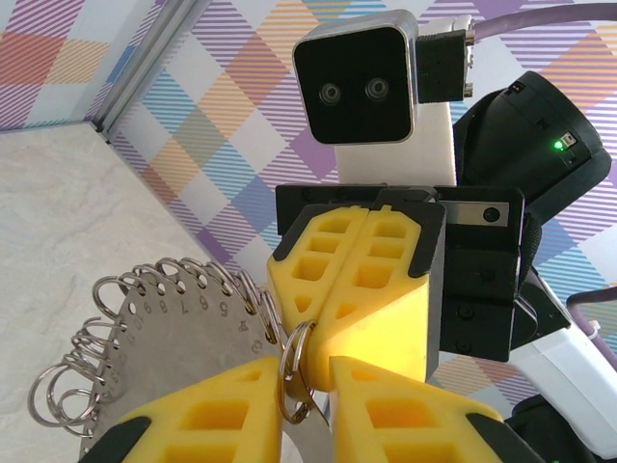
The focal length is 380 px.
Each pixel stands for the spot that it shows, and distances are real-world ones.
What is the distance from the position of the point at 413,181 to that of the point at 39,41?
58.4cm

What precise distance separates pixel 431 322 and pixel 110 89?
0.790 metres

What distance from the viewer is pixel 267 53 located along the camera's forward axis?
25.48 inches

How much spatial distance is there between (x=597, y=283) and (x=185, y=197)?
77.4 centimetres

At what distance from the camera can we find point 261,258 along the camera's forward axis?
2.618 ft

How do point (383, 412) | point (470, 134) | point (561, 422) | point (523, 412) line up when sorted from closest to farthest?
point (383, 412) < point (470, 134) < point (561, 422) < point (523, 412)

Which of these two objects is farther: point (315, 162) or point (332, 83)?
point (315, 162)

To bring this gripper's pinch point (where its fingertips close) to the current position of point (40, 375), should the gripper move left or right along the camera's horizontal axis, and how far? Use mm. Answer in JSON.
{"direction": "left", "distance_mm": 281}

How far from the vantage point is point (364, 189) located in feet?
0.515

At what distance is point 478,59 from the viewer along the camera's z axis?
55.7 cm

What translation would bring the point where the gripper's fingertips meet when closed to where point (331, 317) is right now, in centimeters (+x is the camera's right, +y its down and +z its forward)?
(0.6, -1.4, 0.3)

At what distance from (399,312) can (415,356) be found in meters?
0.016

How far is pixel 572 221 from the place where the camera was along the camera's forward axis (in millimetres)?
597

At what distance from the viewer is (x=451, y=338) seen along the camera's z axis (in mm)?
156

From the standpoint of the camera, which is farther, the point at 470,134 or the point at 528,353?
the point at 528,353

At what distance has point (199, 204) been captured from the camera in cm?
79.7

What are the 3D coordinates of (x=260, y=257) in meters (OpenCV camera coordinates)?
(-0.089, 0.051, 0.798)

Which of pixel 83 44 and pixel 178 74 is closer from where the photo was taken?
pixel 83 44

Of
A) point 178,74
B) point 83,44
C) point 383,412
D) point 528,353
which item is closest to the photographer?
point 383,412

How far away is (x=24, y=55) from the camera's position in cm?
51.0

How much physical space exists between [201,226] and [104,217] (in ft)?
0.737

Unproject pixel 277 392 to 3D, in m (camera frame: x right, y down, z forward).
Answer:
(-0.005, 0.032, 0.075)

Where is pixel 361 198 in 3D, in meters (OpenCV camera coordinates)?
(0.024, -0.014, 0.157)

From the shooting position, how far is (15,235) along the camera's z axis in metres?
0.496

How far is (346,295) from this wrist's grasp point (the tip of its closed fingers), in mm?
23

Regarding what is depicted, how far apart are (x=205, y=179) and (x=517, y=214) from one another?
694 millimetres

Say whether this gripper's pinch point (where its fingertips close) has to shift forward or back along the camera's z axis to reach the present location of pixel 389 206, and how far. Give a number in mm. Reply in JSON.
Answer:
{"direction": "forward", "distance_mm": 43}
